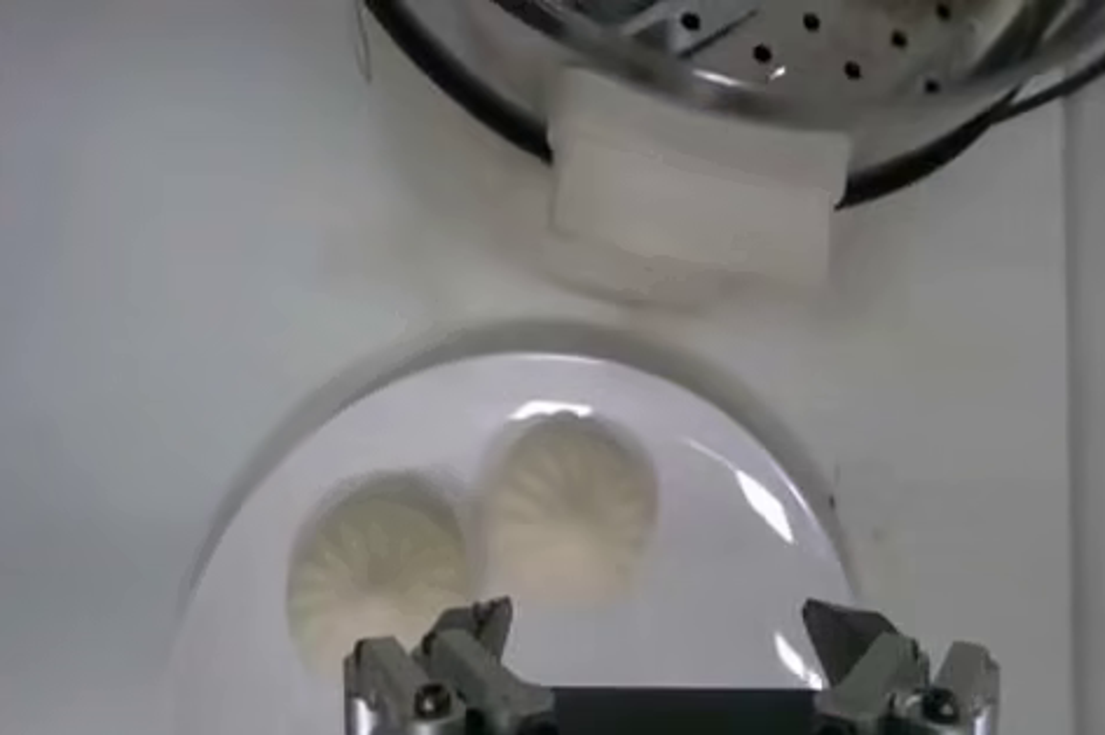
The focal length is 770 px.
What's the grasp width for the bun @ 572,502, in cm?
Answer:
About 8.7 cm
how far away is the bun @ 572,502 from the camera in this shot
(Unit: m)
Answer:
About 0.376 m
